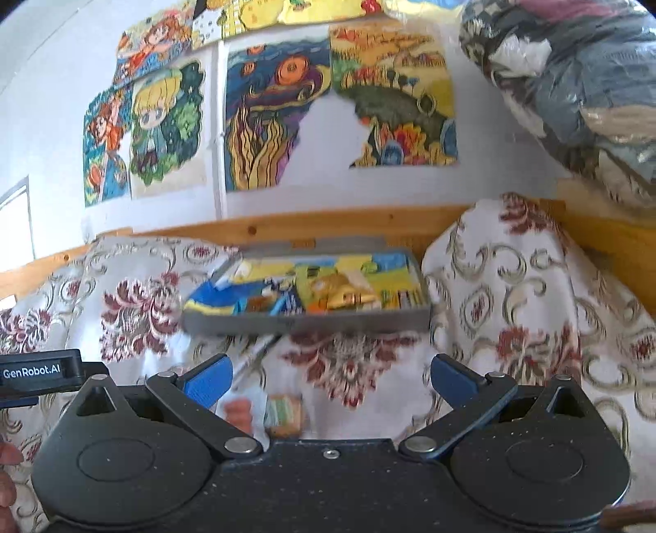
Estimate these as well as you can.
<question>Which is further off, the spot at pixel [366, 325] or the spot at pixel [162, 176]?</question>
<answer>The spot at pixel [162, 176]</answer>
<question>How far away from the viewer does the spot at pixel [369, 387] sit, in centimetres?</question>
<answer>31.0 cm</answer>
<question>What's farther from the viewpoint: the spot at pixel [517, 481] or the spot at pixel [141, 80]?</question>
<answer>The spot at pixel [141, 80]</answer>
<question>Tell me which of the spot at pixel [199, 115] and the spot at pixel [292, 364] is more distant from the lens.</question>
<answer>The spot at pixel [199, 115]</answer>
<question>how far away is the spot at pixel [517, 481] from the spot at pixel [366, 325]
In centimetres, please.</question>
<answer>33.9 cm</answer>
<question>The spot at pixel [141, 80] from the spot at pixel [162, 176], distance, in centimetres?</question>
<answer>32.7 cm</answer>
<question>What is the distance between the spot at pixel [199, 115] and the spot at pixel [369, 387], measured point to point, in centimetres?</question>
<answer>71.3 cm</answer>
